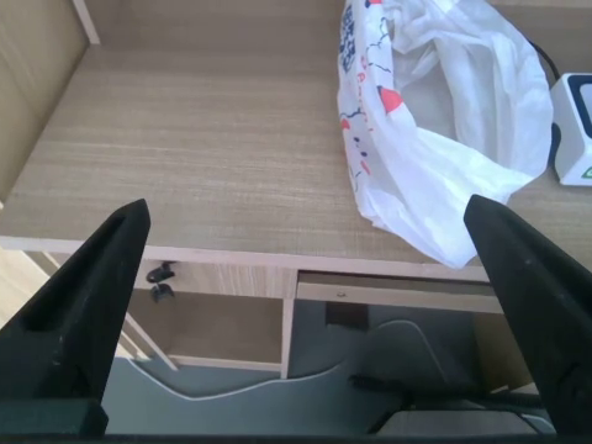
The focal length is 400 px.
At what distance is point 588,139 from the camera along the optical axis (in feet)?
1.390

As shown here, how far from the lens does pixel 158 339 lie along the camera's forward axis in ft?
2.672

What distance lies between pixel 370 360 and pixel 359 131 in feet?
2.436

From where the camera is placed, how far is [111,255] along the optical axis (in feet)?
0.335

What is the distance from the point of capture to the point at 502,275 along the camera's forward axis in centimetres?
11.1

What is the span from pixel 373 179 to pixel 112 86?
35.6 centimetres

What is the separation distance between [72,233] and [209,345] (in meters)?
0.578

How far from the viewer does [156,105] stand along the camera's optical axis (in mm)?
496

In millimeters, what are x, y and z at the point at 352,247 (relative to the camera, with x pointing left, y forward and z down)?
(-53, 400, 25)

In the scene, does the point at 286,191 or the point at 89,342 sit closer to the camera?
the point at 89,342

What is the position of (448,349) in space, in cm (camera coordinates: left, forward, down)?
(-38.1, 105.5, 32.3)

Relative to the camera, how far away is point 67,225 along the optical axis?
1.290 ft

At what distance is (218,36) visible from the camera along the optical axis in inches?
23.19

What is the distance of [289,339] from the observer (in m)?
0.710

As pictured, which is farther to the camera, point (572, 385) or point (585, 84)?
point (585, 84)

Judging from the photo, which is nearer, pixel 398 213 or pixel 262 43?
pixel 398 213

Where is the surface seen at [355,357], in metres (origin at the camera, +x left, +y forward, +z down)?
(-0.146, 1.030, 0.339)

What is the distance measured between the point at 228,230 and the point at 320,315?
739 millimetres

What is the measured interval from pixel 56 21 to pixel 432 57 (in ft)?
1.550

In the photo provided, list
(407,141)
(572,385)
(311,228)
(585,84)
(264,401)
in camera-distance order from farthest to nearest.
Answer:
(264,401)
(585,84)
(311,228)
(407,141)
(572,385)

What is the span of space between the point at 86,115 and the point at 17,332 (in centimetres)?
47.5

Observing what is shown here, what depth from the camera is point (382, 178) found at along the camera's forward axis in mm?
390

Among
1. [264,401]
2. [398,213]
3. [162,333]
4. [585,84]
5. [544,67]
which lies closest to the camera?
[398,213]
